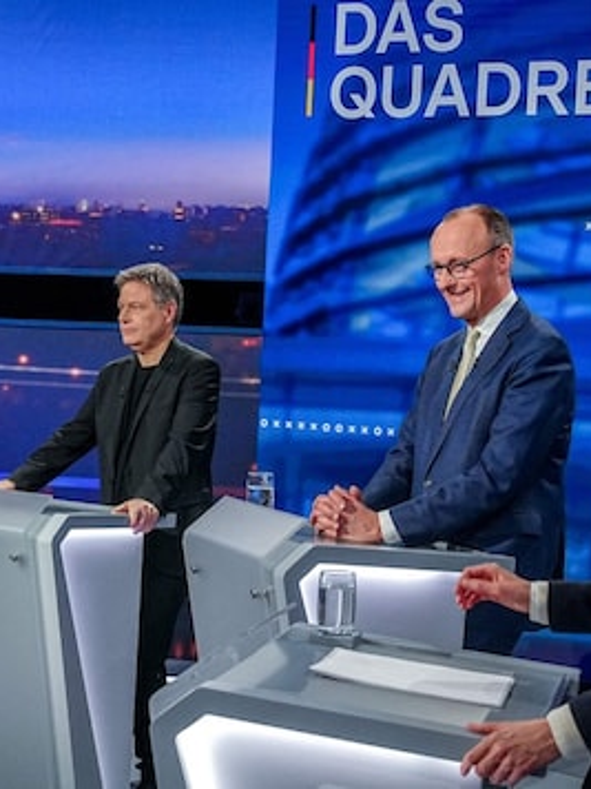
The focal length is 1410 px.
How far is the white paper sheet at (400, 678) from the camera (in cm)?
190.3
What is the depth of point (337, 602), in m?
2.166
